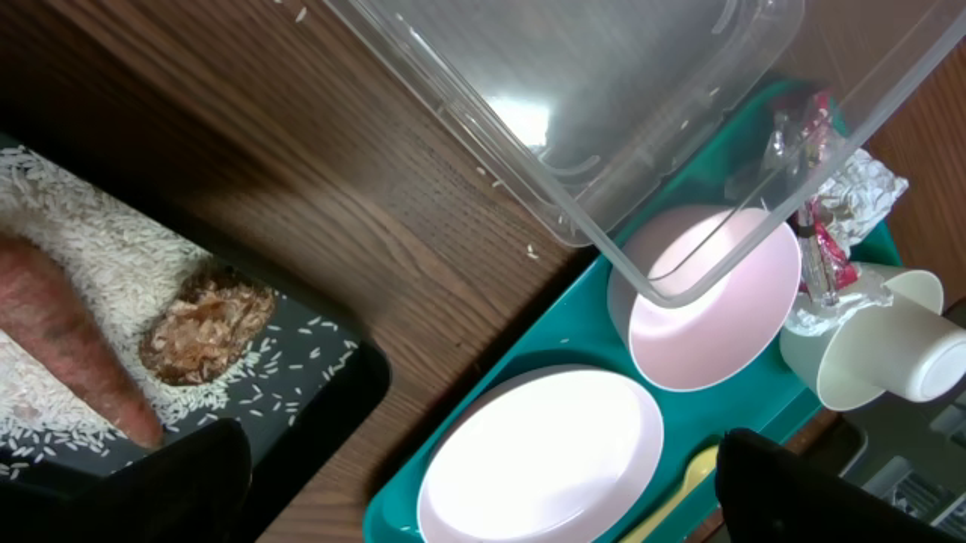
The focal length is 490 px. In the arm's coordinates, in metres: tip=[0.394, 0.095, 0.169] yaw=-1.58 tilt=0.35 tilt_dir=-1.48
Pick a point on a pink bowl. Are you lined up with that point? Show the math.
Pink bowl: pixel (696, 341)
Spot straight below the gripper: (365, 205)
Error right in the image ≈ 0.208 m
Error up in the image ≈ -0.107 m
Image right, in the arm's axes = (cos(yaw), sin(yaw)) = (cos(-1.58), sin(-1.58)) = (-0.009, -1.000)
Image up, in the arm's axes = (-sin(yaw), cos(yaw)) = (1.000, -0.009)
Move = error right · image right + error up · image up = 0.208 · (-0.009, -1.000) + (-0.107) · (1.000, -0.009) = (-0.109, -0.207) m
Goal = tip + move = (0.394, 0.095) + (-0.109, -0.207) = (0.285, -0.112) m
Distance to move = √((-0.109)² + (-0.207)²) = 0.234 m
Lined up (within 0.02 m)? 0.234 ≥ 0.02, so no
